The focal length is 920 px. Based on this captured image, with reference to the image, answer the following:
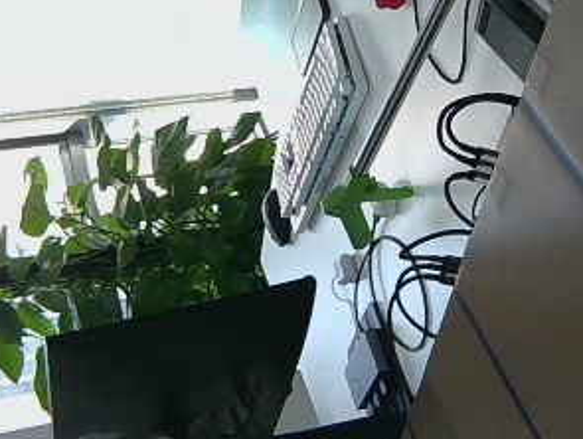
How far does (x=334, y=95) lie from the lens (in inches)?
49.67

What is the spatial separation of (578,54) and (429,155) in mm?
426

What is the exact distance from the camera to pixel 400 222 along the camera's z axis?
117.9cm

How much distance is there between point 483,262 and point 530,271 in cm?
7.9

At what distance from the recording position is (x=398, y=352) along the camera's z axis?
1252 millimetres

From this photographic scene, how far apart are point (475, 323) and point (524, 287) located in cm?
11.0

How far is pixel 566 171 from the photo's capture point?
27.06 inches

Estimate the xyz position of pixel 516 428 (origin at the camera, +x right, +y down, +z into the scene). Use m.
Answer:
(0.199, 0.183, 0.827)

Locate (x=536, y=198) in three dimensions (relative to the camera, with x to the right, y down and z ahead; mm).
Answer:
(197, -16, 732)

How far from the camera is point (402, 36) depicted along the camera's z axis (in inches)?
43.08

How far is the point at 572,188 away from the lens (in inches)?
26.87

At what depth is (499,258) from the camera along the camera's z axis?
805 mm

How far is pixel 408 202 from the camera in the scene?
115.0cm

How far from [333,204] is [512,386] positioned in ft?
1.18

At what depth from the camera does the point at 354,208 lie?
111.8 cm

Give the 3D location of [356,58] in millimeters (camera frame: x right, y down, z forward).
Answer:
(88, -217, 1225)
